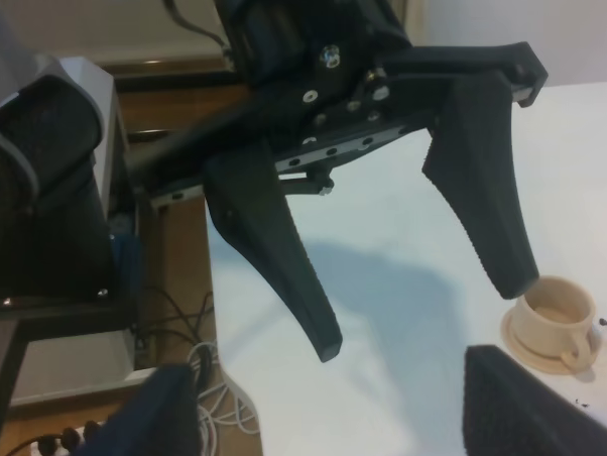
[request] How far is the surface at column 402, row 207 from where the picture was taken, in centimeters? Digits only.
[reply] 63.4
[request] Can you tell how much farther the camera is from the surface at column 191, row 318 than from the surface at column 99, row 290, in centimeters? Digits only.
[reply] 105.2
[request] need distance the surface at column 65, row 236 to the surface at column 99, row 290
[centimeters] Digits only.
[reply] 6.3
